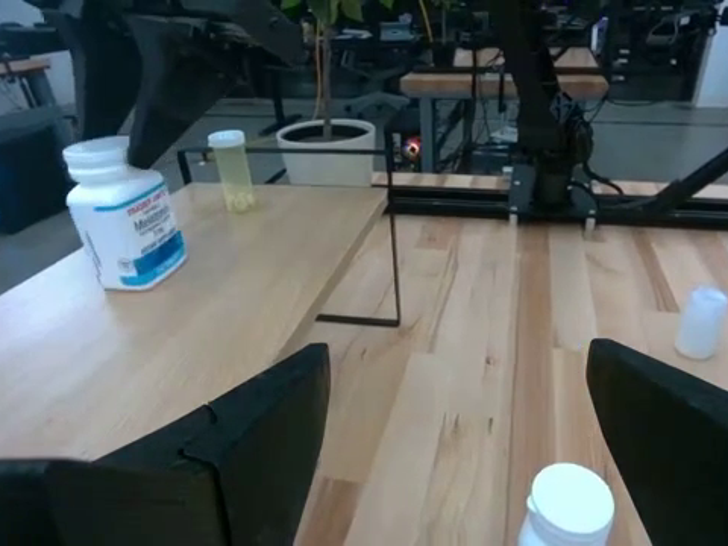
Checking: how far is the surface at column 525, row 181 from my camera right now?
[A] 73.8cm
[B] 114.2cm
A
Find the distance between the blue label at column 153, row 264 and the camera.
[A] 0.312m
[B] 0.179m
A
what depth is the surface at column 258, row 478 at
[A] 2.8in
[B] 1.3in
A
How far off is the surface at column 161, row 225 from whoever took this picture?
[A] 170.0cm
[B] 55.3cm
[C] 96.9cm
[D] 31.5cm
D
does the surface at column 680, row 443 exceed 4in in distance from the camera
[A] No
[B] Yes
A
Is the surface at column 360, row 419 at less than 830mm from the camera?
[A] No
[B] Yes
B
